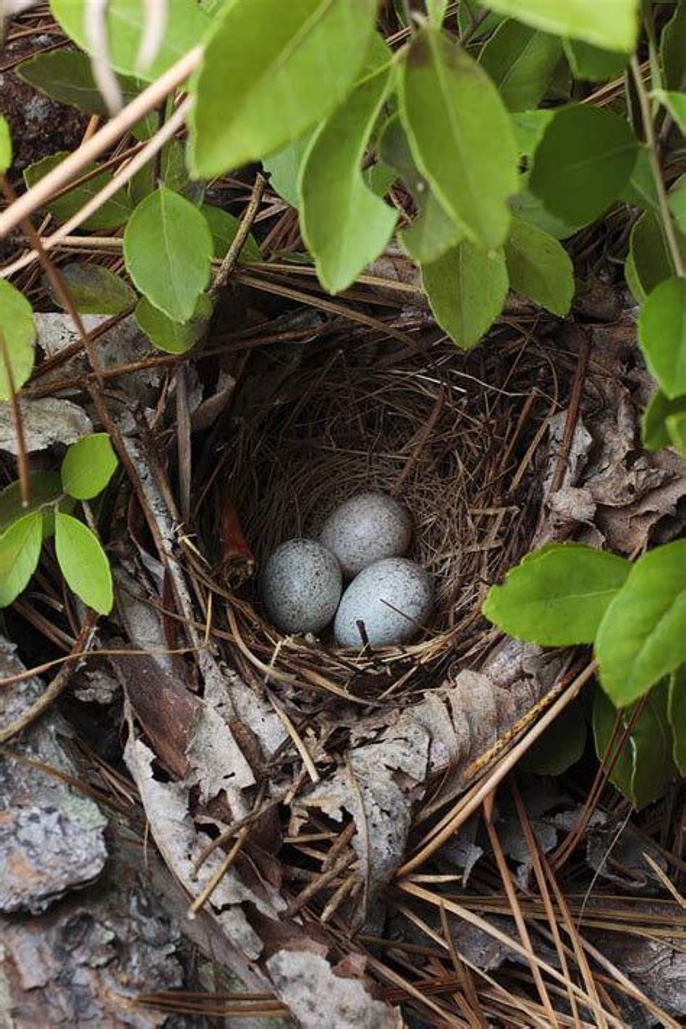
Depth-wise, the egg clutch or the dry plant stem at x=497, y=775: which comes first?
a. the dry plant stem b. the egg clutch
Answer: a.
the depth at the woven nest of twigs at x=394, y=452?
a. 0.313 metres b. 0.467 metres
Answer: a.
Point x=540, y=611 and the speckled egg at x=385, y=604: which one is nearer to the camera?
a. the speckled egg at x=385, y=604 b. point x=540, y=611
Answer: b.
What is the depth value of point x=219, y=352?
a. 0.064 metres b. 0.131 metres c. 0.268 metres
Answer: c.
